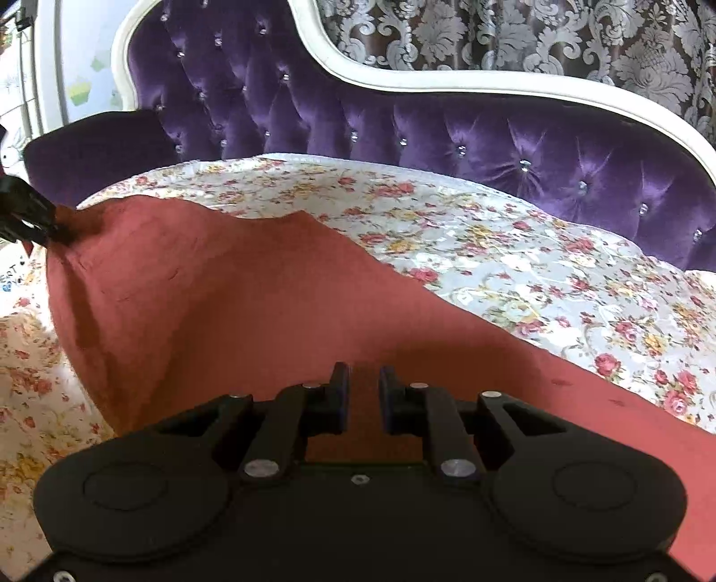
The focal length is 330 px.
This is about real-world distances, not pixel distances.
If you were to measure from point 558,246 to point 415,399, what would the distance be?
0.341m

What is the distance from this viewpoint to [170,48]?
1.710ft

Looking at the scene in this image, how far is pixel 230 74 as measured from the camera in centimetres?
57.4

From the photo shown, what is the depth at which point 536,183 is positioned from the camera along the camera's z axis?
0.419 meters

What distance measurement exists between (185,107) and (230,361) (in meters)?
0.692

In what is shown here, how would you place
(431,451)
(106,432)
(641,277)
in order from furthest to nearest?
1. (641,277)
2. (106,432)
3. (431,451)

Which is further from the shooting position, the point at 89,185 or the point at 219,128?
the point at 219,128

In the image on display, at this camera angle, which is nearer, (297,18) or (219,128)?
(297,18)

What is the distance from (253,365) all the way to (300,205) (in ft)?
0.804

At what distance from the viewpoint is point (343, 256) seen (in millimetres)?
272

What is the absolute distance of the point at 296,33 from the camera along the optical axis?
0.530 metres

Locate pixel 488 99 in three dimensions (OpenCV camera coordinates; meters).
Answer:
(0.194, -0.293, 0.421)

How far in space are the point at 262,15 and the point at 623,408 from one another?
839 millimetres

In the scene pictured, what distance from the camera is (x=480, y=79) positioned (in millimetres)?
427

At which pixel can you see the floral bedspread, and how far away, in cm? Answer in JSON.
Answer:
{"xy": [537, 269], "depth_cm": 30.0}

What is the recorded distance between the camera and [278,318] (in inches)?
8.98

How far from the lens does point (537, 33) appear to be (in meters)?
0.339

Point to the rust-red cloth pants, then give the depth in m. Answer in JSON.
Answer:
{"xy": [269, 314], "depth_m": 0.231}

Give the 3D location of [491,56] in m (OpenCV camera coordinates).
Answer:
(0.218, -0.397, 0.427)

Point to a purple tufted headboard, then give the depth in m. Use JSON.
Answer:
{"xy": [492, 143], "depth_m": 0.435}
